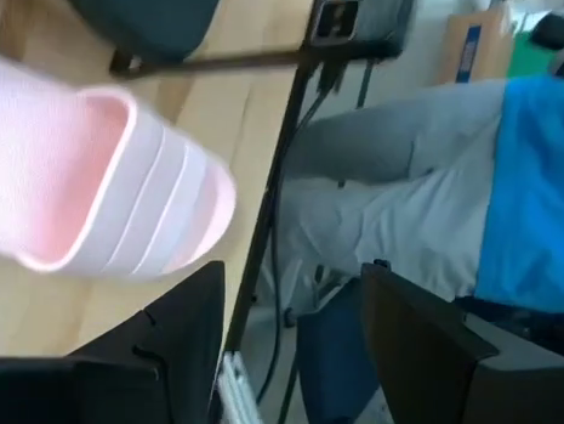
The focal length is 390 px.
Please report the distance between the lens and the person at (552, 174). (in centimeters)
Depth: 57.7 cm.

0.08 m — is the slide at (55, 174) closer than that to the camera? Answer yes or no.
No.

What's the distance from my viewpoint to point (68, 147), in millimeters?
Point (68, 147) sits about 203 mm away.

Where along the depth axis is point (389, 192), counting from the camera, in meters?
It's about 0.708 m away.

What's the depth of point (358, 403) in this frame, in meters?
1.321 m from the camera.

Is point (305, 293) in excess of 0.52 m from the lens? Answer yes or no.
Yes.

